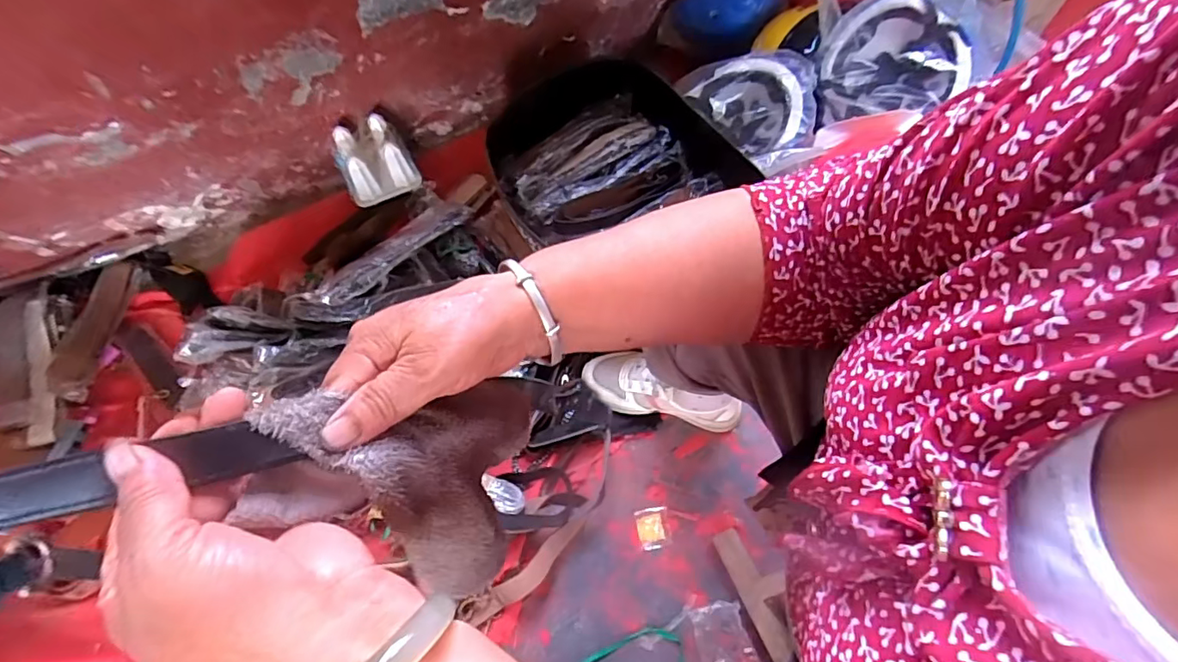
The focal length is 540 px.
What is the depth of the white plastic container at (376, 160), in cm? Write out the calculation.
Edge pixels: (369, 113), (404, 194)
Real span ≈ 15.4 cm
Span in the image = √((404 − 369)² + (194 − 113)²) = 88 px
Distance from the camera = focal length × real span / span in the image = 540 × 15.4 / 88 = 94.5 cm
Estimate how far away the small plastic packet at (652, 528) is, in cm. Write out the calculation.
Edge pixels: (650, 507), (650, 551)
Real span ≈ 6.1 cm
Span in the image = 551 − 507 = 44 px
Distance from the camera = focal length × real span / span in the image = 540 × 6.1 / 44 = 74.9 cm
